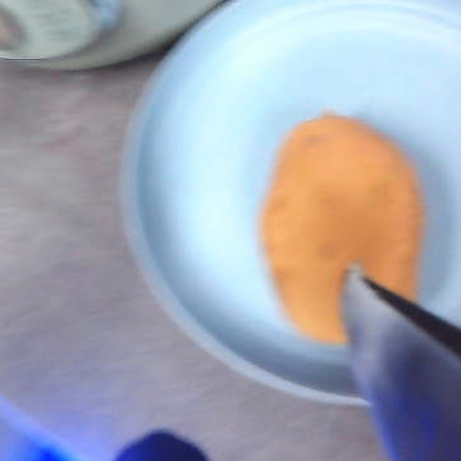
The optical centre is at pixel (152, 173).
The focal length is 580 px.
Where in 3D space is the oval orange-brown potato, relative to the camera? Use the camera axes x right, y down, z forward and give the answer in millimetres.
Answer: [70, 12, 214]
